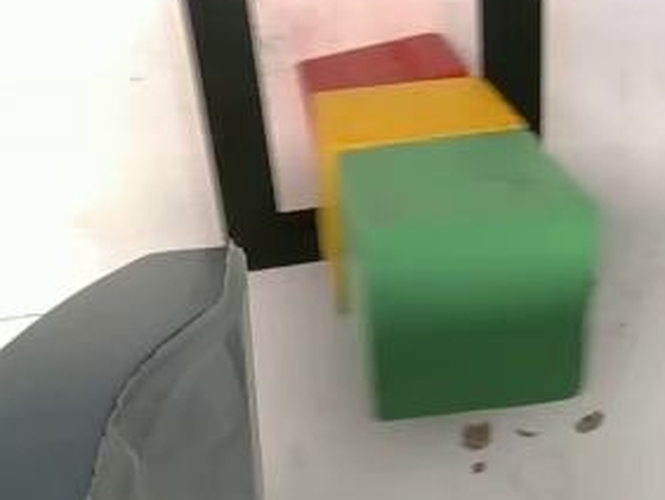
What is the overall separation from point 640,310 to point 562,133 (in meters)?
0.070

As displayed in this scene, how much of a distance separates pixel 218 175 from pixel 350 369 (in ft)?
0.266

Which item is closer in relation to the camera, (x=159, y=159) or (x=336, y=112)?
(x=336, y=112)

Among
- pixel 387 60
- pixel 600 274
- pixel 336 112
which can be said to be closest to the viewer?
pixel 336 112

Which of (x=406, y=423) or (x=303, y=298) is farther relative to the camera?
(x=406, y=423)

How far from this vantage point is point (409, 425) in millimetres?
322

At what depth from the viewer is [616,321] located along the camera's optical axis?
313mm

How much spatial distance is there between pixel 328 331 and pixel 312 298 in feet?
0.045

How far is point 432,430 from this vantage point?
32.4 cm

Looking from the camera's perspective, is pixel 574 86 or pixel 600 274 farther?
pixel 600 274

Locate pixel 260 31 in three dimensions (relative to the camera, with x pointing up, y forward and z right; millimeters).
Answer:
(60, 260, -20)

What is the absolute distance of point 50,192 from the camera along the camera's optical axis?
271 mm

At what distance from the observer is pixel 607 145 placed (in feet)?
0.938

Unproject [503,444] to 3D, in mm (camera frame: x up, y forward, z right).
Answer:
(-69, 330, 60)

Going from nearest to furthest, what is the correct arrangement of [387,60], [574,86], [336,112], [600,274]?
[336,112] < [387,60] < [574,86] < [600,274]

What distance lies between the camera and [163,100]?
0.867 feet

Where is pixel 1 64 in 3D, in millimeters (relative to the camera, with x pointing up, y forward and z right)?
(52, 254, -92)

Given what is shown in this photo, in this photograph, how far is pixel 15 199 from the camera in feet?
0.889

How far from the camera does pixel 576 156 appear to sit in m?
0.286

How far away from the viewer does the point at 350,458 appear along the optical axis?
1.067ft

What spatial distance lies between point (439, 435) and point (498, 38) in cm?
13.6

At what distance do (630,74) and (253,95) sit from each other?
0.108 metres

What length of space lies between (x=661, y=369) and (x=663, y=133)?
0.277 ft
